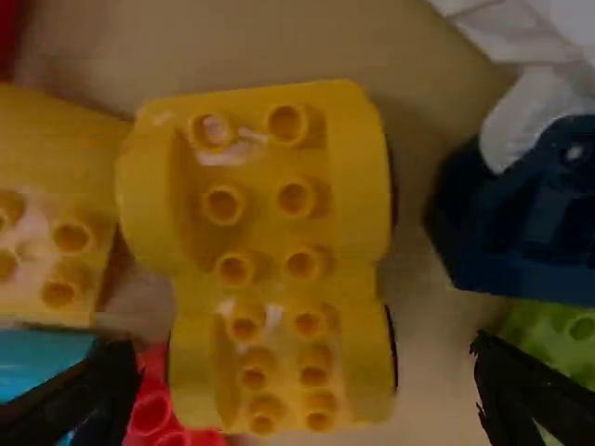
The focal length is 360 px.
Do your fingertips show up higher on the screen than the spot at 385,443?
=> Yes.
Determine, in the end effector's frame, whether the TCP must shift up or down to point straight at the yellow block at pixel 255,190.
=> Up.
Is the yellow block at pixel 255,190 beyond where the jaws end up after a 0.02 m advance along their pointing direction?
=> No.
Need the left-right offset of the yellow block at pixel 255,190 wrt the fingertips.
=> Left 1.2 cm.
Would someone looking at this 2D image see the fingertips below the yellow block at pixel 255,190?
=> Yes.
